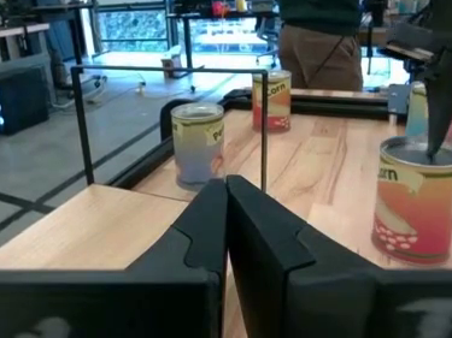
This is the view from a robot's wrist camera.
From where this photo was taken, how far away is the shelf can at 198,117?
18.9 inches
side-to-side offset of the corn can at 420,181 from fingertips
right by 7.4 inches
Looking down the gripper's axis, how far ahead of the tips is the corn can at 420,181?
7.9 inches
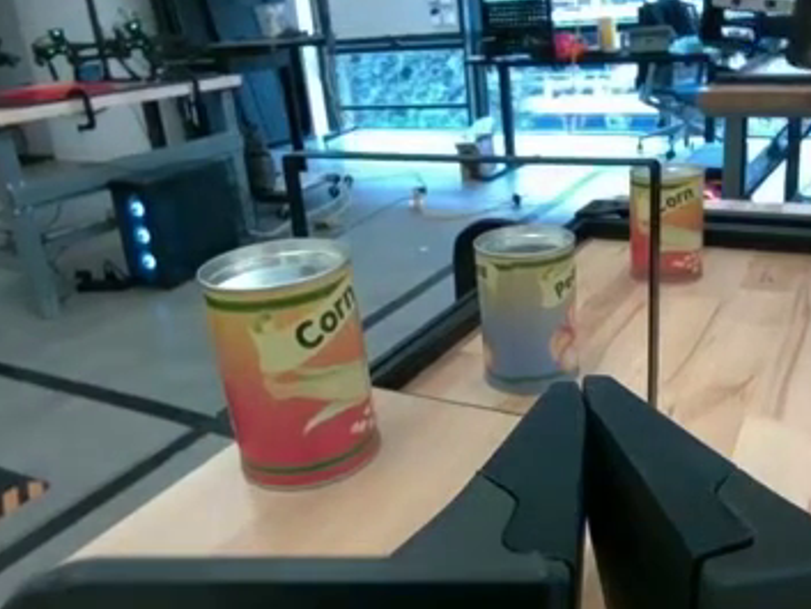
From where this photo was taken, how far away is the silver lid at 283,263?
13.6 inches
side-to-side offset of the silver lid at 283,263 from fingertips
left by 4.5 inches
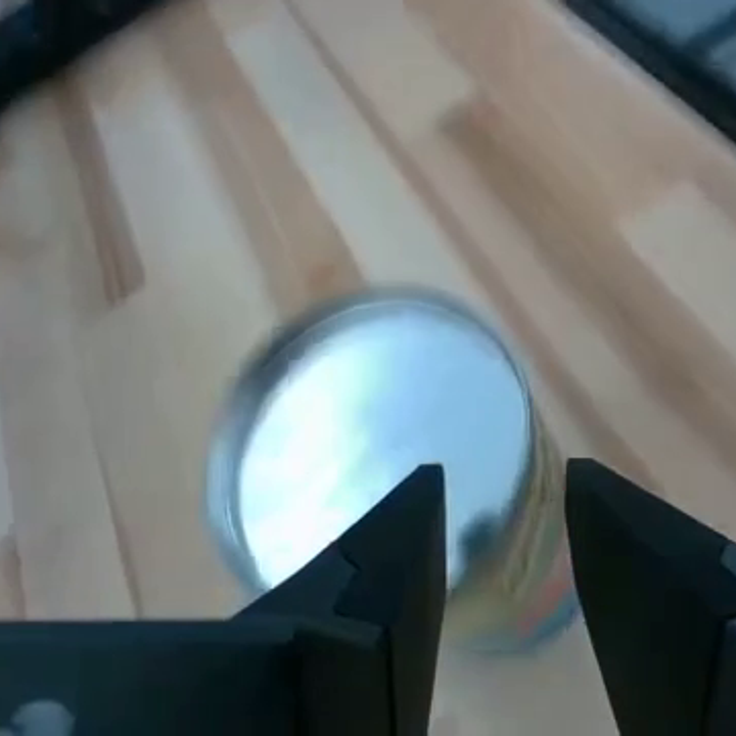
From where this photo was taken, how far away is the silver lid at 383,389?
5.1 inches
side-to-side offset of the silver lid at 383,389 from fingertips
left by 0.9 inches
